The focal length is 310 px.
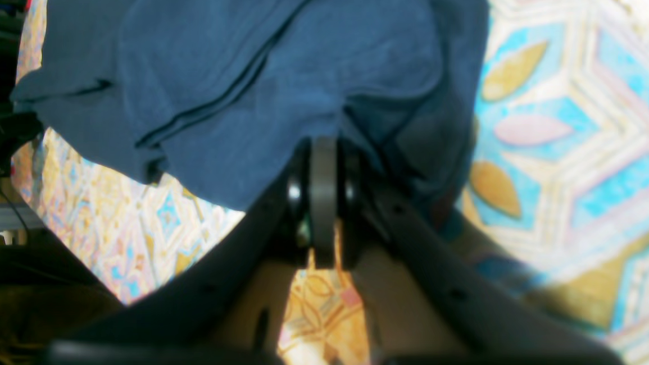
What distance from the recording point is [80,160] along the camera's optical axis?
1.127 feet

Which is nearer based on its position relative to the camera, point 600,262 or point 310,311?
point 600,262

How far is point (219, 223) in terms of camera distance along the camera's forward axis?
0.557 ft

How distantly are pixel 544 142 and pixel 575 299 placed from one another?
40mm

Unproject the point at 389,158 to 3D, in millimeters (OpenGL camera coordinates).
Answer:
(21, 8, -98)

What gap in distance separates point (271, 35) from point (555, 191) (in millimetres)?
118

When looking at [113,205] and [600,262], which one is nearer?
[600,262]

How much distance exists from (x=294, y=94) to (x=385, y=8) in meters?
0.045

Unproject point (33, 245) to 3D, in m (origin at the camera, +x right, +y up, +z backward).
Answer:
(-0.741, -0.160, -0.795)

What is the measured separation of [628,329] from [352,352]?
3.23 inches

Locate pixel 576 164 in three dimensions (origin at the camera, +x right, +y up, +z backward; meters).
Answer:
(0.063, 0.004, -0.075)

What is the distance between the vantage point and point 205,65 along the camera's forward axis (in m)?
0.160

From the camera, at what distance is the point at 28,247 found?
0.789m

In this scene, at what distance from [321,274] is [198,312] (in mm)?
79

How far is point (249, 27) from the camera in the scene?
0.140 m

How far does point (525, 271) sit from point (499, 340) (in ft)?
0.146

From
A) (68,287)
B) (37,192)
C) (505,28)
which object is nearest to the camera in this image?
(505,28)

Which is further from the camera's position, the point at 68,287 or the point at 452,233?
the point at 68,287

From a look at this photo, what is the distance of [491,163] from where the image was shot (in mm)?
87

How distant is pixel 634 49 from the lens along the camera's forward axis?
0.223 feet

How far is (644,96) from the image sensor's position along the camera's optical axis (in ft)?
0.220

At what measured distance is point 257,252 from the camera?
0.225 feet

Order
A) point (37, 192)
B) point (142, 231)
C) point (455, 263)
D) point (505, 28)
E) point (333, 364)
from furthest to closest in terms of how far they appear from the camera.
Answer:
1. point (37, 192)
2. point (142, 231)
3. point (333, 364)
4. point (505, 28)
5. point (455, 263)
